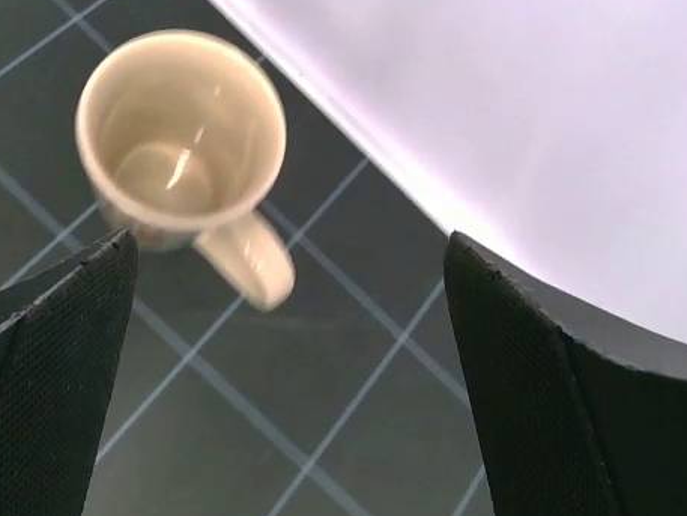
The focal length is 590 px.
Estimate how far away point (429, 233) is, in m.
0.451
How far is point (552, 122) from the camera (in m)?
0.333
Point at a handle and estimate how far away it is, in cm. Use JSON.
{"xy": [245, 250], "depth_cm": 27.6}
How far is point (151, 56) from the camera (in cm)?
27.3
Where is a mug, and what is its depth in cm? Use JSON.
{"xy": [179, 127], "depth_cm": 35.2}
